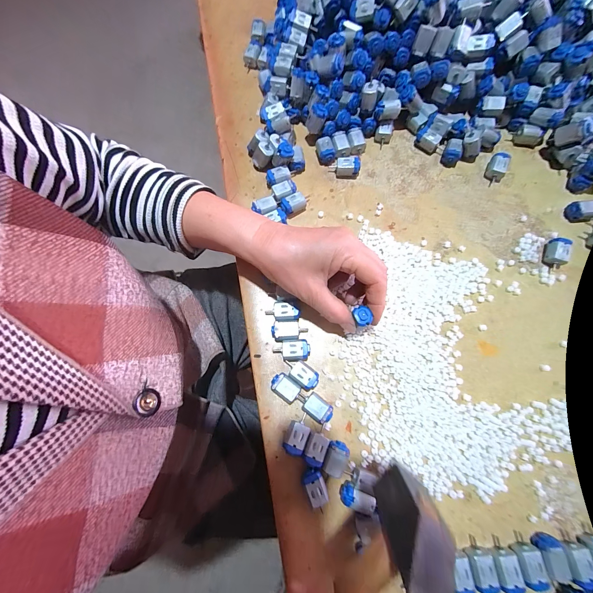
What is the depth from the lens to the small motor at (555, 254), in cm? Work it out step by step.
Edge pixels: (542, 253), (571, 253)
Real size across the view ≈ 3.1 cm
Size in the image = 571 - 542 = 29 px
Focal length ≈ 270 px
Depth = focal length × real size / size in the image = 270 × 3.1 / 29 = 28.9 cm
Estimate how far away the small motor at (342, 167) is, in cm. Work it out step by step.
Edge pixels: (328, 167), (360, 167)
Real size across the view ≈ 3.8 cm
Size in the image = 360 - 328 = 32 px
Depth = focal length × real size / size in the image = 270 × 3.8 / 32 = 32.1 cm
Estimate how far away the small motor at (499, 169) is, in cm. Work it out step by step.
Edge pixels: (506, 152), (489, 186)
Real size across the view ≈ 4.3 cm
Size in the image = √((506 - 489)² + (186 - 152)²) = 38 px
Depth = focal length × real size / size in the image = 270 × 4.3 / 38 = 30.6 cm
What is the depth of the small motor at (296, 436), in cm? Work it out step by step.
Edge pixels: (301, 421), (290, 455)
Real size across the view ≈ 3.3 cm
Size in the image = √((301 - 290)² + (455 - 421)²) = 36 px
Depth = focal length × real size / size in the image = 270 × 3.3 / 36 = 24.8 cm
